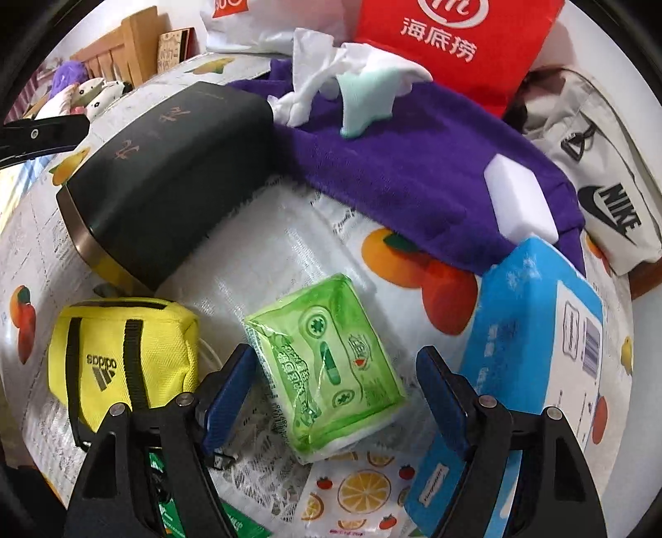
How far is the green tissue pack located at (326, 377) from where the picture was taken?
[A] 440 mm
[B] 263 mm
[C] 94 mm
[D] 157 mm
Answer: C
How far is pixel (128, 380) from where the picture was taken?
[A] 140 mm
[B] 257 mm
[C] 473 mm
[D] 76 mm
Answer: D
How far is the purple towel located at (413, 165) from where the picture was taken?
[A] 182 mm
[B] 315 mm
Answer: A
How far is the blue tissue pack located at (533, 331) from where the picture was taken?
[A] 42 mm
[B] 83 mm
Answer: B
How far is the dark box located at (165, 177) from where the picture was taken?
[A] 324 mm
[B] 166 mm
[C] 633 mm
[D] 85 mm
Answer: D
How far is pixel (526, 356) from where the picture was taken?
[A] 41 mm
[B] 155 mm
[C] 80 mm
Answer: C
